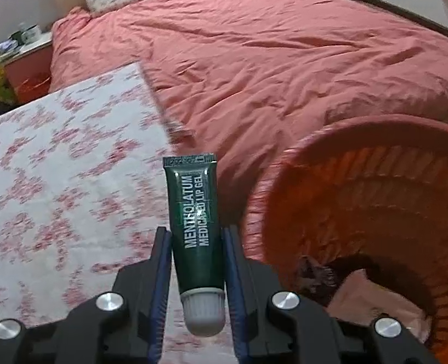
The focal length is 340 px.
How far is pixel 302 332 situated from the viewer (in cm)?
6.8

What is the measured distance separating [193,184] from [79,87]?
1.370 feet

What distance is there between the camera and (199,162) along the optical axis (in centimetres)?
14.2

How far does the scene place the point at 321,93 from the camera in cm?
77.9

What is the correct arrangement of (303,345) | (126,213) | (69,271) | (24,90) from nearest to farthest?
(303,345) → (69,271) → (126,213) → (24,90)

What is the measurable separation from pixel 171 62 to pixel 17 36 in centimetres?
154.8

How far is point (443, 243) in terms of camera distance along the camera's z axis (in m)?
0.340

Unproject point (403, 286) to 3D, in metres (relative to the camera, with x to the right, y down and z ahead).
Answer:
(0.254, 0.148, 0.411)

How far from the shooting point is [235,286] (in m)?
0.090

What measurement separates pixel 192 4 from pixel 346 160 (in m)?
1.582

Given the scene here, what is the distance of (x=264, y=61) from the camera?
3.210ft

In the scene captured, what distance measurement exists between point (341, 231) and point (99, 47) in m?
1.348

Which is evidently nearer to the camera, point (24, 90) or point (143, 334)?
point (143, 334)

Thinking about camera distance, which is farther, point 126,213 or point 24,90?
point 24,90

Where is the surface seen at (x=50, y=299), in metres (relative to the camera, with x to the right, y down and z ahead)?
(-0.126, 0.089, 0.215)

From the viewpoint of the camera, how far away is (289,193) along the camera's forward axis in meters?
0.301

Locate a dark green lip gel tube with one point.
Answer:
(196, 233)

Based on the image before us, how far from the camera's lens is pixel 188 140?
0.709 meters

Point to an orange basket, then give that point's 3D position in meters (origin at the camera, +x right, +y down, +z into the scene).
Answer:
[409,238], at (0.237, 0.075, 0.382)
